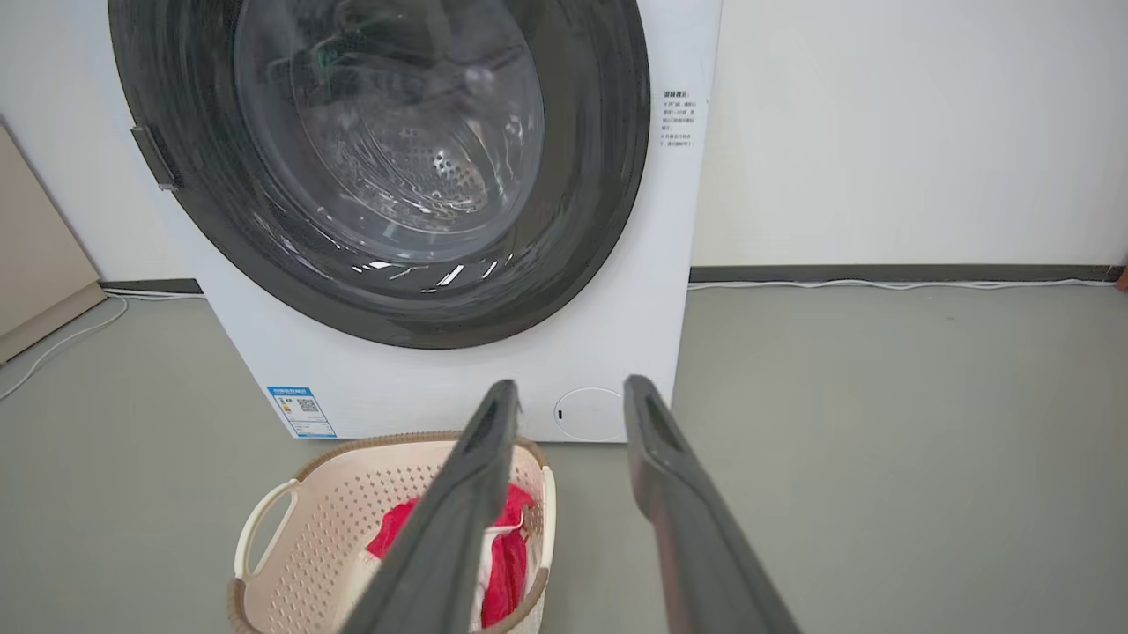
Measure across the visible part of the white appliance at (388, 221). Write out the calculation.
Actual span ≈ 58.7 cm
Endpoints: (165, 221), (693, 221)
Span in the image = 693 - 165 = 528 px
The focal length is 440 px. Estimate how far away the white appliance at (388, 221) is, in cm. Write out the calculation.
Depth = focal length * actual span / span in the image = 440 * 58.7 / 528 = 48.9 cm
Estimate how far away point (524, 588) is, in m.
0.44
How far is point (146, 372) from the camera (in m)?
0.94
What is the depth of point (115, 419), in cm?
82.4
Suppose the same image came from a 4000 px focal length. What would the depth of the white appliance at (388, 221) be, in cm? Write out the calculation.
Depth = focal length * actual span / span in the image = 4000 * 58.7 / 528 = 444.7 cm
